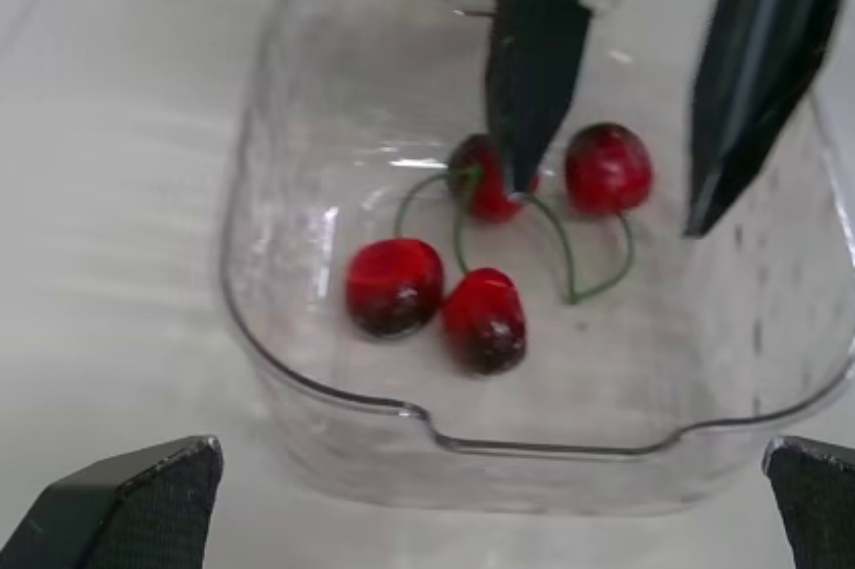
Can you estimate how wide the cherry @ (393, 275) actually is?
0.030 m.

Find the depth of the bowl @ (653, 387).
0.259 m.

